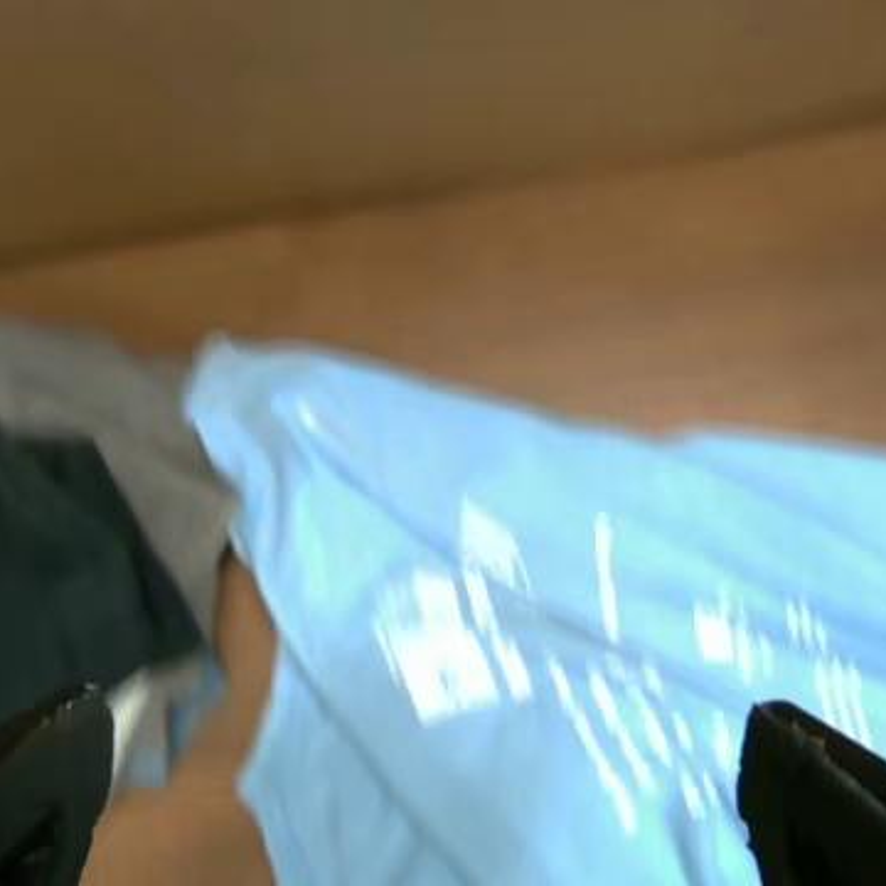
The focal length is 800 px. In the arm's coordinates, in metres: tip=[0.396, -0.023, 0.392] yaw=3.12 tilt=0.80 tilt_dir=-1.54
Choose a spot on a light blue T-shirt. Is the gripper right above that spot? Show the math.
Light blue T-shirt: pixel (552, 582)
Going straight down, the gripper lands at: (462, 726)
Gap right in the picture ≈ 0.056 m
Gap up in the picture ≈ 0.085 m
Picture right, in the arm's axes = (cos(yaw), sin(yaw)) = (cos(3.12), sin(3.12)) = (-1.000, 0.022)
Picture up, in the arm's axes = (-sin(yaw), cos(yaw)) = (-0.022, -1.000)
Move = gap right * picture right + gap up * picture up = 0.056 * (-1.000, 0.022) + 0.085 * (-0.022, -1.000) = (-0.058, -0.084) m
Goal = tip + move = (0.396, -0.023) + (-0.058, -0.084) = (0.338, -0.107) m
Distance to move = sqrt((-0.058)^2 + (-0.084)^2) = 0.102 m
Lined up (within 0.02 m)? 0.102 >= 0.02, so no
